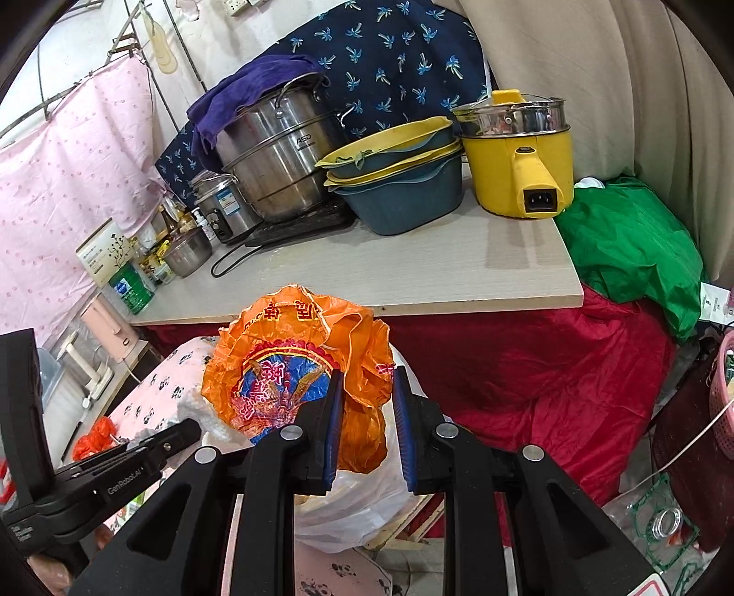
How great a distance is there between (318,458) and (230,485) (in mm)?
27

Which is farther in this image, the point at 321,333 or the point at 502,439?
the point at 502,439

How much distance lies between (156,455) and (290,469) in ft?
0.383

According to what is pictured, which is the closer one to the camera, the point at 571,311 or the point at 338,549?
the point at 338,549

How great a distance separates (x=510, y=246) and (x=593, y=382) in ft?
1.165

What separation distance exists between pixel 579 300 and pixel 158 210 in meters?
1.617

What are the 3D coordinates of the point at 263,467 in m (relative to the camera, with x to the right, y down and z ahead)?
(-0.027, 0.040, 0.060)

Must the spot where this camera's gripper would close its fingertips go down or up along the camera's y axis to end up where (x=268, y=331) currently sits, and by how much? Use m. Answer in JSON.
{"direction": "up", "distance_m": 0.024}

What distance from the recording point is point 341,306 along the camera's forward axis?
142 mm

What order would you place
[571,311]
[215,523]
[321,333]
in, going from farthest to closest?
[571,311] > [321,333] > [215,523]

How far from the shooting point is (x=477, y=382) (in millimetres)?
521

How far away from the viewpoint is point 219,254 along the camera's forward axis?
82.5 cm

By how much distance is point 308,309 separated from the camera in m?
0.145

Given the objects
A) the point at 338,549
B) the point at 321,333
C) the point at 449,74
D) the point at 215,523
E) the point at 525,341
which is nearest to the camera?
the point at 215,523

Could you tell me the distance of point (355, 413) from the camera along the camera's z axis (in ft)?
0.362

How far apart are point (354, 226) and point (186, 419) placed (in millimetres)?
445

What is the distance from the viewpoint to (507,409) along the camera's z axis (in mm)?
566

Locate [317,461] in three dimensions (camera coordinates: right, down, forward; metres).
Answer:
(-0.014, 0.042, 0.069)

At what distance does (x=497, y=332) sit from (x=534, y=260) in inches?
6.54

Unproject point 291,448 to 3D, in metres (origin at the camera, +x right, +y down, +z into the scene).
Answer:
(-0.021, 0.039, 0.069)

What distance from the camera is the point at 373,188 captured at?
360 mm

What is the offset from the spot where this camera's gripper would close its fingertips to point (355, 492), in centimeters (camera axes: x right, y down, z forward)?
(-1.1, 10.6, 5.8)

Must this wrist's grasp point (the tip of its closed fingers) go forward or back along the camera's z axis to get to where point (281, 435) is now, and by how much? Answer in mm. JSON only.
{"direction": "back", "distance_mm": 56}

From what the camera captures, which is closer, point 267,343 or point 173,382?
point 267,343

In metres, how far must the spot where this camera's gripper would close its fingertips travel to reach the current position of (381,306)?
0.190

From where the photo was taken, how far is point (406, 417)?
0.279ft

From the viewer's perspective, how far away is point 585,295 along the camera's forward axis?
0.352m
